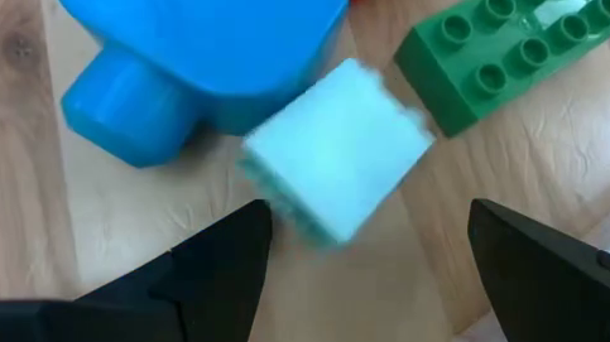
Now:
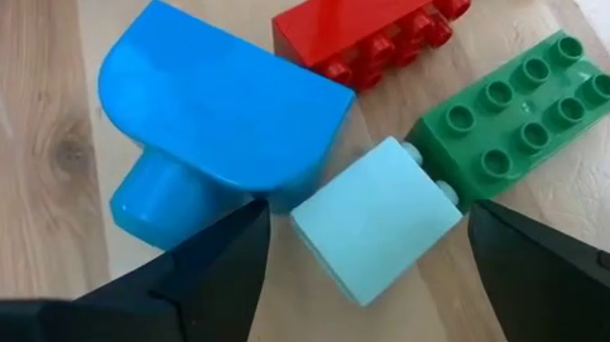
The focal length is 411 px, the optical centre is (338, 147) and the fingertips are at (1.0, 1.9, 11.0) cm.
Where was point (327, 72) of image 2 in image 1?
out of view
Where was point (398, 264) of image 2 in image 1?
[376, 193]
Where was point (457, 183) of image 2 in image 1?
[447, 100]
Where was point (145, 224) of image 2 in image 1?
[104, 129]
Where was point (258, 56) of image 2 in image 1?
out of view
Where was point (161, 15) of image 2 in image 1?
out of view
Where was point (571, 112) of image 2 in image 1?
[573, 31]
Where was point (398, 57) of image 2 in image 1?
out of view
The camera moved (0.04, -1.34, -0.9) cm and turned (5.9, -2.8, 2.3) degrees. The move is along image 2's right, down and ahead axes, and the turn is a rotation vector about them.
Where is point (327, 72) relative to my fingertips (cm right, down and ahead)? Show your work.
In image 1: out of view, so can't triangulate
Depth by eye ≈ 11.5 cm
Right of the camera = (x - centre x) * depth / focal length = (327 - 338) * 11.5 / 411 = -0.3 cm
Down from the camera = (y - centre y) * depth / focal length = (72 - 147) * 11.5 / 411 = -2.1 cm
Offset = (right, down, depth) - fingertips = (-0.3, -2.1, 11.5) - (1.0, 1.9, 11.0) = (-1.3, -4.0, 0.5) cm
Between the fingers? no
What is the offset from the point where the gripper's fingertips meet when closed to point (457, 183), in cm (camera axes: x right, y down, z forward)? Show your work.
In image 1: (447, 100)
Lens distortion: small
Without the rotation = (447, 100) rotated by (-5.9, 2.8, -2.3) degrees = (467, 137)
Disparity in y = 137 - 183 = -46 px
Pixels from centre = 137 - 147 = -10 px
Depth = (focal length * move down - pixels from centre * move ahead) / disparity = (411 * (-1.34) - (-10) * (-0.9)) / (-46) = (-550.74 - 9) / (-46) = -559.74 / (-46) = 12.2 cm
Right of the camera = (x - centre x) * depth / focal length = (457 - 338) * 12.2 / 411 = 3.5 cm
Down from the camera = (y - centre y) * depth / focal length = (183 - 147) * 12.2 / 411 = 1.1 cm
Offset = (right, down, depth) - fingertips = (3.5, 1.1, 12.2) - (1.0, 1.9, 11.0) = (2.5, -0.8, 1.2) cm
Between the fingers? maybe
